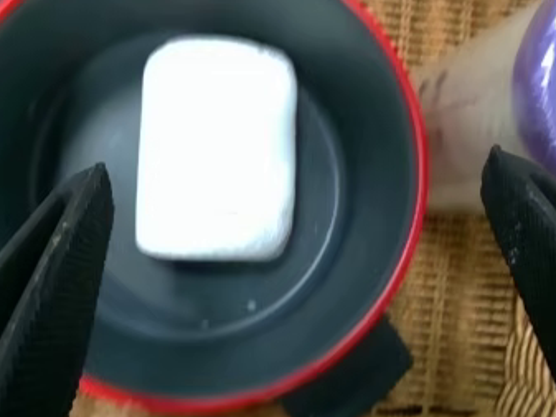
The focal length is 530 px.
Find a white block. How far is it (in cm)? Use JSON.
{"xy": [215, 195], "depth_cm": 17.8}
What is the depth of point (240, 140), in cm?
18.0
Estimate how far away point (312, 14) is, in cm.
17.3
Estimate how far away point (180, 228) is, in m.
0.176
